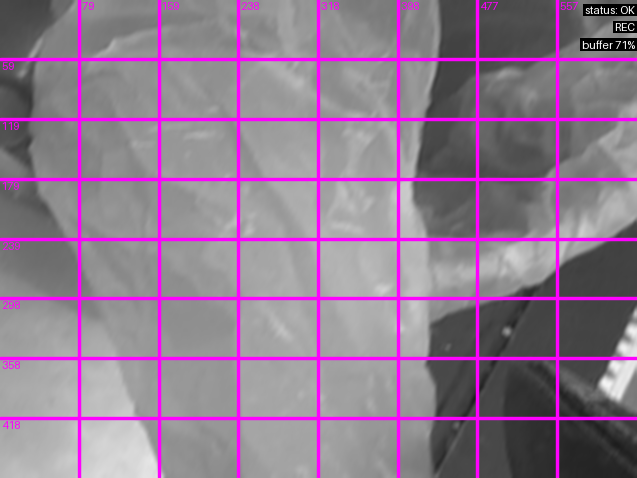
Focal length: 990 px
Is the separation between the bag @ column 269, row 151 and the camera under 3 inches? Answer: No
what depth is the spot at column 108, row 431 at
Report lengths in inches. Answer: 17.6
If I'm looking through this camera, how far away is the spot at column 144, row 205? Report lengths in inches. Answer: 6.5
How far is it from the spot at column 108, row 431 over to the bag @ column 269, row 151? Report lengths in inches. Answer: 12.3
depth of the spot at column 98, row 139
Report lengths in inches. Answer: 6.7
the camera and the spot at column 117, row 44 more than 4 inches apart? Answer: Yes
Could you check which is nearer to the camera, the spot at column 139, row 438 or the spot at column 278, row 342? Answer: spot at column 278, row 342
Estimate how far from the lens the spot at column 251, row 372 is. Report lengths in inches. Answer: 6.2
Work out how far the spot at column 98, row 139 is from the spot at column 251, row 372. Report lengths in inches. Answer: 1.9
